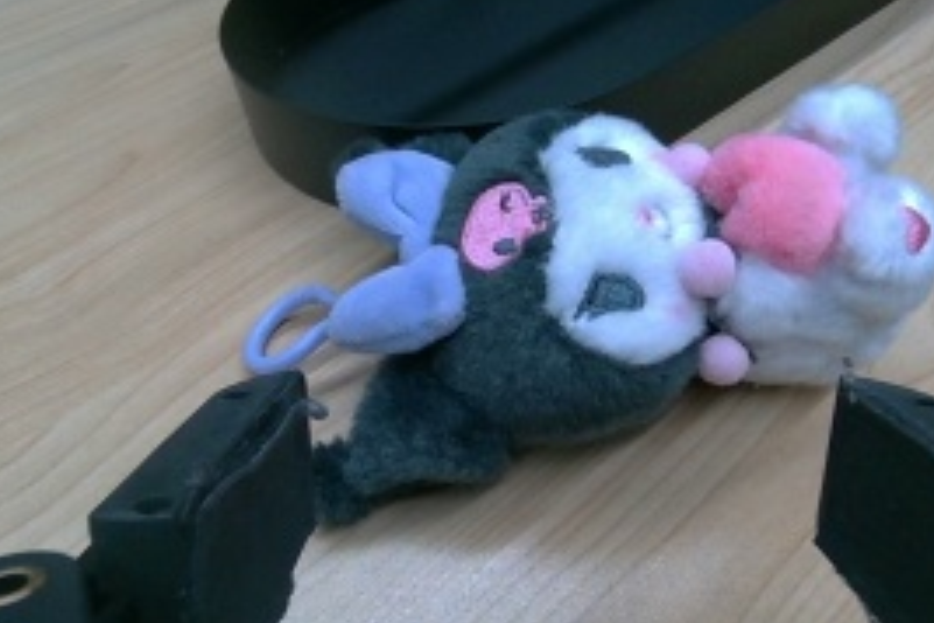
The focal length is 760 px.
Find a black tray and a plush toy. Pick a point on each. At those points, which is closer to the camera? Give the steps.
Black tray: at (393, 50), depth: about 27.4 cm
Plush toy: at (834, 229), depth: about 13.5 cm
Compare the depths: 13.5 < 27.4
Answer: plush toy
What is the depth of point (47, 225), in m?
0.231
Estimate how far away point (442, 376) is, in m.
0.148
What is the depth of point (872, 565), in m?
0.087
